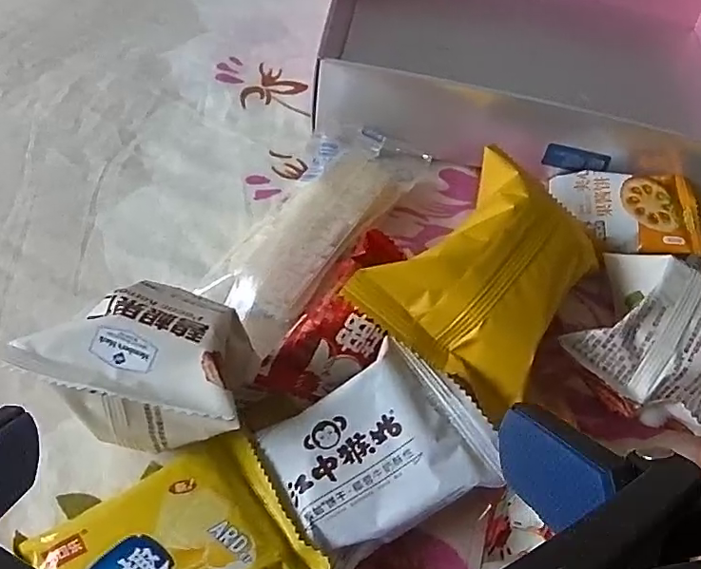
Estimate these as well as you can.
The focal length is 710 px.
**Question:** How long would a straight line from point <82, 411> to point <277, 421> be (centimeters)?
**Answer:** 6.4 cm.

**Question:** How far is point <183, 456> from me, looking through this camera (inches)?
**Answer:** 8.8 in.

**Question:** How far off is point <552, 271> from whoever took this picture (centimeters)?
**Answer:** 24.5 cm.

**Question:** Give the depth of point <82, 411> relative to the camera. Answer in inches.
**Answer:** 8.5 in.

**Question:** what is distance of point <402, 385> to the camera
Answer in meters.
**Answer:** 0.225 m.

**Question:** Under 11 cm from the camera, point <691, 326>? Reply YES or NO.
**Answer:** NO.

